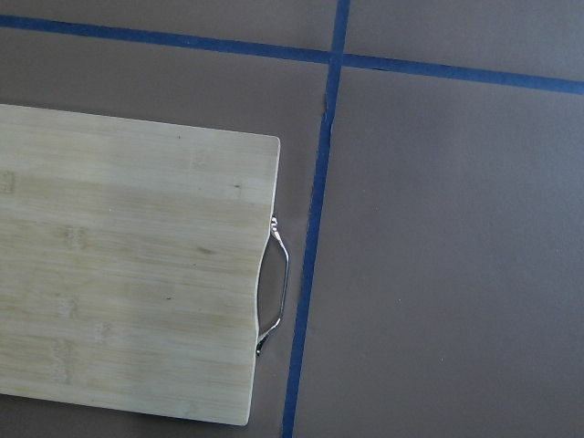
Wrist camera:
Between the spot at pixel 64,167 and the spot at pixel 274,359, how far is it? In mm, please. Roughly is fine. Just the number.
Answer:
240
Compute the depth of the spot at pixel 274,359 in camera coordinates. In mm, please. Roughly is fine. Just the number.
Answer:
365
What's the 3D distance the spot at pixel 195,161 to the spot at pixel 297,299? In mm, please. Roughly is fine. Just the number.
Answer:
145
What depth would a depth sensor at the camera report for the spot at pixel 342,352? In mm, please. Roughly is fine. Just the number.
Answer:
365
